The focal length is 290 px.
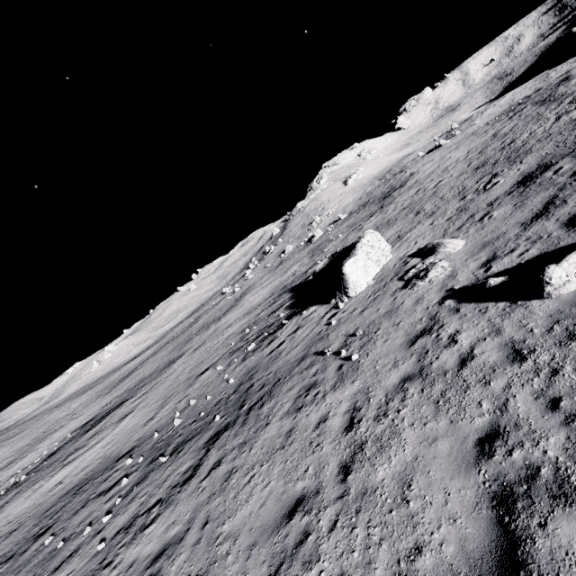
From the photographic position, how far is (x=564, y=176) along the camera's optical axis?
41.7ft

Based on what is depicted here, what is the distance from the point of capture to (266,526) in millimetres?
6254

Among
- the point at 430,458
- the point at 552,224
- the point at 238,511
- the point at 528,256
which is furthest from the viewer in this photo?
the point at 552,224

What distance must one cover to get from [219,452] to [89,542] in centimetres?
538

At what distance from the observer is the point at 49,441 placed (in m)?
33.0

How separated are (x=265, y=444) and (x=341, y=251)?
593 inches

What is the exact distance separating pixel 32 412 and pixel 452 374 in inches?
4082

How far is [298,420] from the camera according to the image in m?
8.88

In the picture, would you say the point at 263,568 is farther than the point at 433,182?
No

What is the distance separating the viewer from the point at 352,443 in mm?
6852

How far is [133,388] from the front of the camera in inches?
1249

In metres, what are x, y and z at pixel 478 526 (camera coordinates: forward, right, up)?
(4.16, 2.75, -3.44)

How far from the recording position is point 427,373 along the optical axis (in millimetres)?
7359

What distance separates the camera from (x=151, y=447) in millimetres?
14016

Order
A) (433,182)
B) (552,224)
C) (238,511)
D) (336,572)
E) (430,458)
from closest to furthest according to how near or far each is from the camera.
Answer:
1. (336,572)
2. (430,458)
3. (238,511)
4. (552,224)
5. (433,182)

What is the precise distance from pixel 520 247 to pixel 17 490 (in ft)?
116

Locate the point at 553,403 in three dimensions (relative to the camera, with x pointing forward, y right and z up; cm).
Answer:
(500, 460, -201)

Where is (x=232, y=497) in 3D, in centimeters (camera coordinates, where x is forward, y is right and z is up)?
(768, -148, -558)

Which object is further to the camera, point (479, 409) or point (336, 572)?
point (479, 409)

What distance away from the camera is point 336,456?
22.3ft

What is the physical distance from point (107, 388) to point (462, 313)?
50.4 m

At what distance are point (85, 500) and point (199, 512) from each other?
364 inches

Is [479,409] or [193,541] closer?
[479,409]
